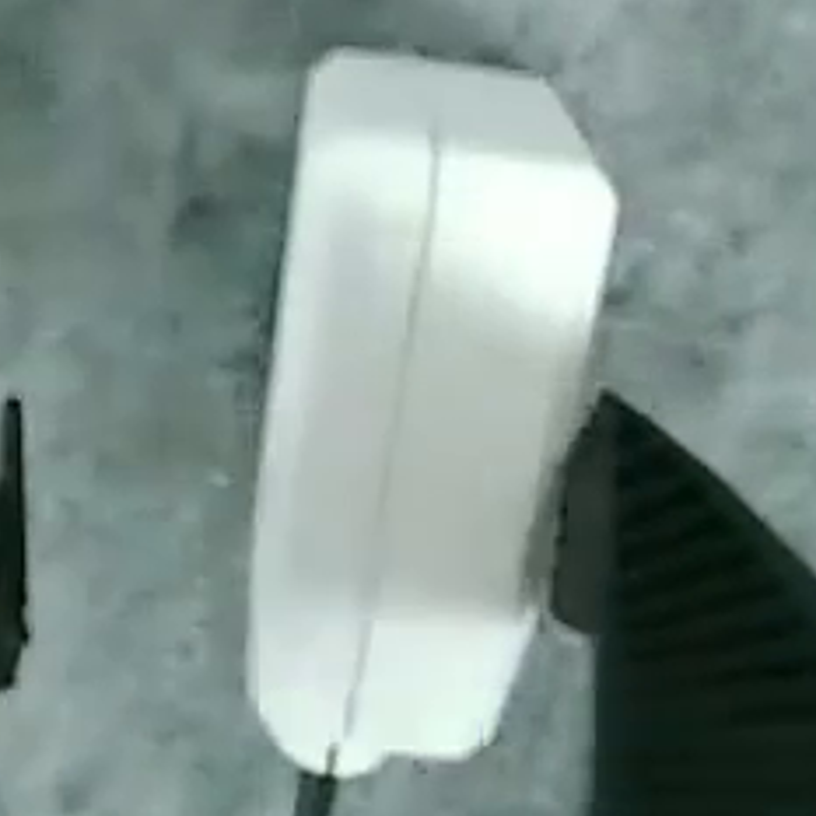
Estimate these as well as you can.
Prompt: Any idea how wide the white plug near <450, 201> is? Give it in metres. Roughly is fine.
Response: Approx. 0.02 m.

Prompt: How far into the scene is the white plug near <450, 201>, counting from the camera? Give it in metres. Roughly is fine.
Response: Approx. 0.11 m.

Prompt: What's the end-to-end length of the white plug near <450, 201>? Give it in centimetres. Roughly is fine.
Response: Approx. 6 cm.

